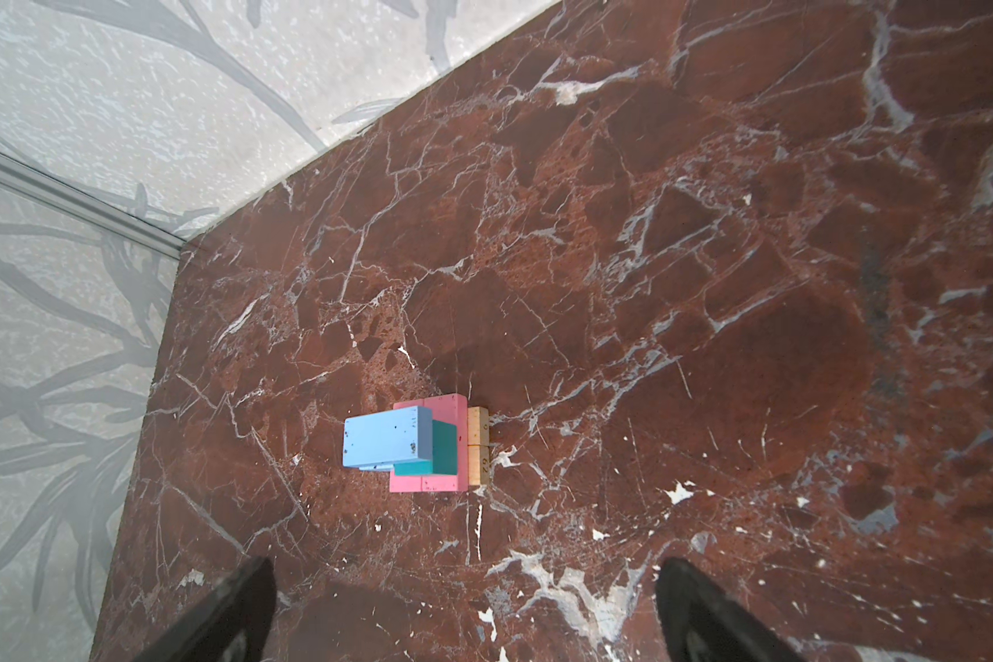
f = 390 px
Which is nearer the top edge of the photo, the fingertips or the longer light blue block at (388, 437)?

The longer light blue block at (388, 437).

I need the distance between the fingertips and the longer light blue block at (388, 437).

0.146 meters.

